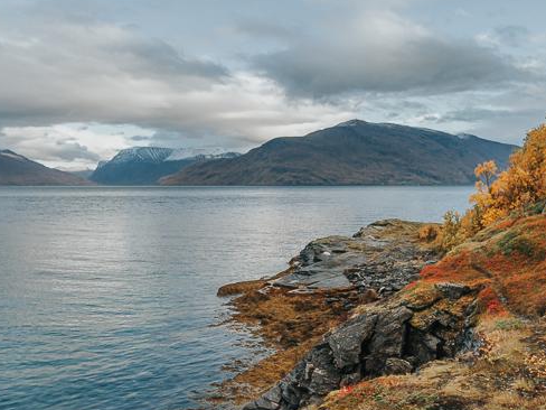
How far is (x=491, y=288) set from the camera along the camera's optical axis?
41852 millimetres

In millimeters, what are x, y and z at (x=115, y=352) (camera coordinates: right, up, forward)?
(-15685, -14583, 53099)

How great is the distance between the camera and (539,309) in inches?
1415

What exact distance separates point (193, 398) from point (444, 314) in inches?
817

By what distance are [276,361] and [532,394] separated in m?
29.2

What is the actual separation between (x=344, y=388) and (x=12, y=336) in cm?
4037

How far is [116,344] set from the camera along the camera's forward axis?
55.4m

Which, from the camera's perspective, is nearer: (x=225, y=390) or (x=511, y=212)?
(x=225, y=390)

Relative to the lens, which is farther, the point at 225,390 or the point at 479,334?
the point at 225,390

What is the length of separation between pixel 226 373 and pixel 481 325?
76.6ft

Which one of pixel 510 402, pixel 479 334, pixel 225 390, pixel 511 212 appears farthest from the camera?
pixel 511 212

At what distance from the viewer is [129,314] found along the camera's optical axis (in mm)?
67677

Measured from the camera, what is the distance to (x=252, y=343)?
5720 cm

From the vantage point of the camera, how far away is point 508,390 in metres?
26.2

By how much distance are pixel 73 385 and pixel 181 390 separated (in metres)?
9.28

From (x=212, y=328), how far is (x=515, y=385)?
41.0 metres

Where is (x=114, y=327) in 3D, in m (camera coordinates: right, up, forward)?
(-18.35, -14.10, 61.59)

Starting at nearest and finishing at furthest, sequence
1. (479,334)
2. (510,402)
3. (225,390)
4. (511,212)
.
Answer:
1. (510,402)
2. (479,334)
3. (225,390)
4. (511,212)

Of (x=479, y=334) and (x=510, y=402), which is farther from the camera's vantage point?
(x=479, y=334)

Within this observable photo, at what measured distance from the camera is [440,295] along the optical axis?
4050 cm

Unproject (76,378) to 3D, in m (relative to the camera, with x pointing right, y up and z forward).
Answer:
(-17.20, -15.06, 46.69)

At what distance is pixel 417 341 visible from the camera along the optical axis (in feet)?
123

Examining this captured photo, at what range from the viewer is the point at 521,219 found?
5839 centimetres
